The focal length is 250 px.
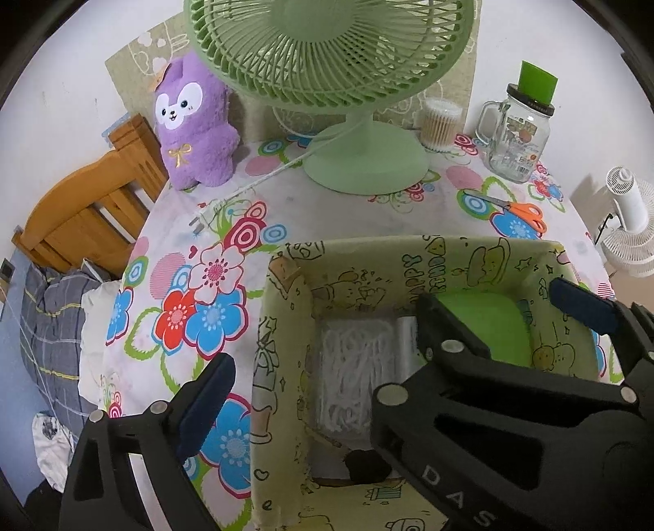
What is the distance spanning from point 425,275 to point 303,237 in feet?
0.493

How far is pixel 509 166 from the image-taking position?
0.260 metres

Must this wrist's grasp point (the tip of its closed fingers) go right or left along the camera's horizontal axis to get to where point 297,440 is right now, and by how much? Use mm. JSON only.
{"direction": "left", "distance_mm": 18}

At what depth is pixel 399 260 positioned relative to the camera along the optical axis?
0.134 m

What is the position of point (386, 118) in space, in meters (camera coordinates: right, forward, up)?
(0.093, 0.343, 0.278)

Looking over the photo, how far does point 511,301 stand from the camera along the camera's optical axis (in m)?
0.156

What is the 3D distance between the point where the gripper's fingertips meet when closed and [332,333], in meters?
0.055

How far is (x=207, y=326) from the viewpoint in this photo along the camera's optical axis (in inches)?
8.74

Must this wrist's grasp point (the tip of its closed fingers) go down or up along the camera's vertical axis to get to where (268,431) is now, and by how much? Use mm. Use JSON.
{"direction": "down", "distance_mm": 29}

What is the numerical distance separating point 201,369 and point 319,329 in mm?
122

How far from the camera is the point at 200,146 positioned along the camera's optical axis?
26.7cm

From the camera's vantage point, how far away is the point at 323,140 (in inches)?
12.16

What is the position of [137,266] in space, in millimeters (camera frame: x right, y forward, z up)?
(-268, 272, 27)

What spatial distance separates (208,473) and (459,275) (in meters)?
0.256

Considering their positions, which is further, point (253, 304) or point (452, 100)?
point (452, 100)

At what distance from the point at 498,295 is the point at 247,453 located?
0.768 ft

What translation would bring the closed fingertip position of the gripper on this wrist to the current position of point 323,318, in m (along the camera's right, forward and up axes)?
(-0.004, 0.057, 0.010)

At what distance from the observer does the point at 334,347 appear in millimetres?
181

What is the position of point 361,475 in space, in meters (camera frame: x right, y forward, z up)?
(0.021, 0.135, -0.130)

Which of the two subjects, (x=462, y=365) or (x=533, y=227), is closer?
(x=462, y=365)

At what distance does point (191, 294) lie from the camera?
241 mm

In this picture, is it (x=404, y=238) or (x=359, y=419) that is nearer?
(x=404, y=238)

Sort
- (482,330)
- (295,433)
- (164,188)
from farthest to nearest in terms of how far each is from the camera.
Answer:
1. (164,188)
2. (482,330)
3. (295,433)

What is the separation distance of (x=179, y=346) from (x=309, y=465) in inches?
6.66

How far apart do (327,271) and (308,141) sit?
30.4cm

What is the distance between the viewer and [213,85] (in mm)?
222

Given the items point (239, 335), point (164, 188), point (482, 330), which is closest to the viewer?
point (482, 330)
